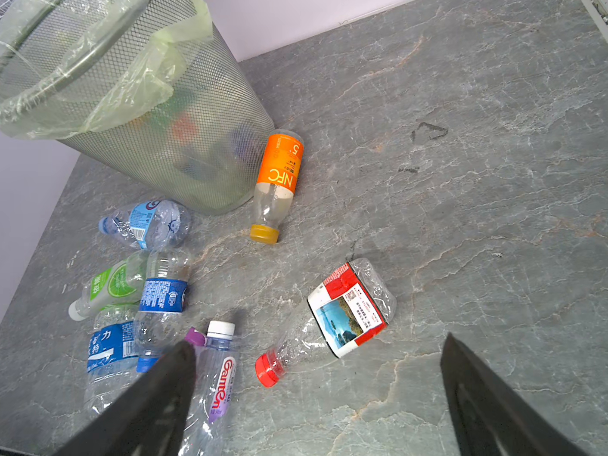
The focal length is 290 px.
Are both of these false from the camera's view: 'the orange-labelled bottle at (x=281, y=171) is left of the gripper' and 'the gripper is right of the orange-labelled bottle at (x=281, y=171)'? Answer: no
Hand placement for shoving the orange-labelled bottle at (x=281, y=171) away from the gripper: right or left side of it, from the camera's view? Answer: right
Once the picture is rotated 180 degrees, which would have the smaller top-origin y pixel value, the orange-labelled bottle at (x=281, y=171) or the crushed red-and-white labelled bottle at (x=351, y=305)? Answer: the crushed red-and-white labelled bottle
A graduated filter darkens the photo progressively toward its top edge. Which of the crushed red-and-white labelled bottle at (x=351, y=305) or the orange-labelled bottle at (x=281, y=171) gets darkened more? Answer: the orange-labelled bottle
